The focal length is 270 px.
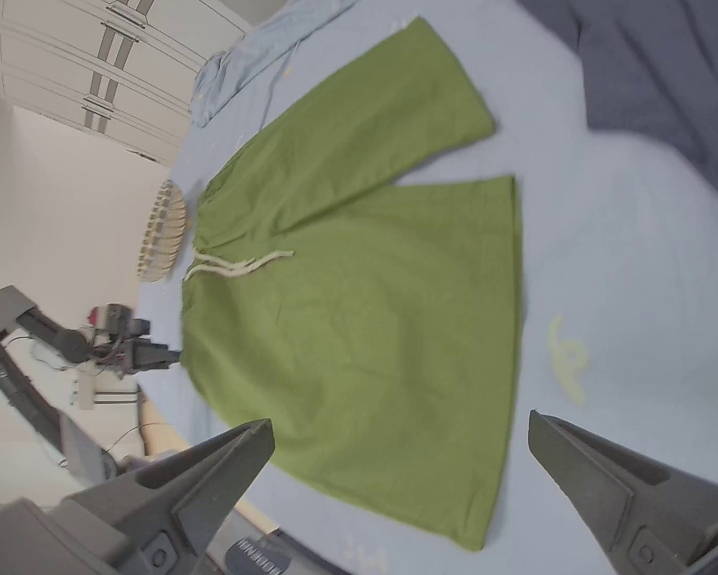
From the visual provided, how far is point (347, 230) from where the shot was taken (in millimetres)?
249

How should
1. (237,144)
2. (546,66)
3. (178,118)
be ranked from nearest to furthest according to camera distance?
(546,66), (237,144), (178,118)

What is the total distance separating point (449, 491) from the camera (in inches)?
5.95

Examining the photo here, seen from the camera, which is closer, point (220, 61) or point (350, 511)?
point (350, 511)

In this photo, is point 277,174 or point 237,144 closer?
point 277,174

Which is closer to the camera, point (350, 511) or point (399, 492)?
point (399, 492)

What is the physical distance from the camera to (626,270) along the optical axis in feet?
0.378

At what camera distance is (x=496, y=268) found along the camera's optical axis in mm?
164

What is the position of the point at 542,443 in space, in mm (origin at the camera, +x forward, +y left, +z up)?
(71, -60, -53)

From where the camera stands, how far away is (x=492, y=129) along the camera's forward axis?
18.3 cm

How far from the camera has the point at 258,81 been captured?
0.594 meters

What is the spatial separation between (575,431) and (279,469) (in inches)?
11.83

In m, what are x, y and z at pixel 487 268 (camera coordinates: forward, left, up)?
(0.168, -0.085, 0.013)

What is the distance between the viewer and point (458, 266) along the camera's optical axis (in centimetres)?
18.1

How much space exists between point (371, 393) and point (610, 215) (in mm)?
211

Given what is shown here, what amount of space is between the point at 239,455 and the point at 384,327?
0.500 ft

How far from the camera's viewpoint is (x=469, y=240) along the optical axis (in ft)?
0.590

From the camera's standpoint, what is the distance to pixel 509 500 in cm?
13.0

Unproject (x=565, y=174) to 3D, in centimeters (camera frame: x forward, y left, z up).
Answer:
(14.7, -13.9, 7.9)

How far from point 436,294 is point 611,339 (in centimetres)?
11.8

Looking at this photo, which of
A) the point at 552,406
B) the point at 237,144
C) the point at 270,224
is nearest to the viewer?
the point at 552,406

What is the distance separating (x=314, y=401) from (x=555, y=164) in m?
0.276
